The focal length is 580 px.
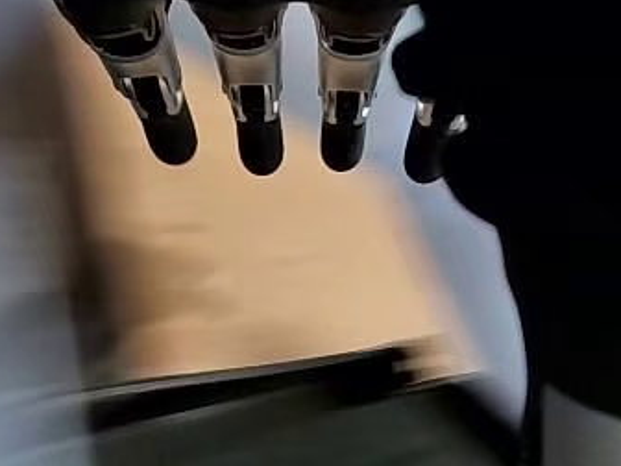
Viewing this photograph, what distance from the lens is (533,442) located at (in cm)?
7.4

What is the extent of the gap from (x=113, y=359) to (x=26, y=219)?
51 millimetres

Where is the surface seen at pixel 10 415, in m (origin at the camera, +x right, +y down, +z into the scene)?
(-0.079, 0.048, 0.146)

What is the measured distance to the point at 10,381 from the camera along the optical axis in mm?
151

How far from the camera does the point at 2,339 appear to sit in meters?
0.155

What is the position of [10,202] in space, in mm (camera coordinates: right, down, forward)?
(-92, -9, 176)

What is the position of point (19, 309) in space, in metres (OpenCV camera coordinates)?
(-0.083, 0.022, 0.162)

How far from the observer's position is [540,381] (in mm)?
70

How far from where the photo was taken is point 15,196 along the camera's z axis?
0.585 feet

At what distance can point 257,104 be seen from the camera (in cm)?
15.3

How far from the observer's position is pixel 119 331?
0.175 metres

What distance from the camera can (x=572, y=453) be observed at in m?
0.069

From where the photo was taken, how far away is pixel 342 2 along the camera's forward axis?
8.8cm
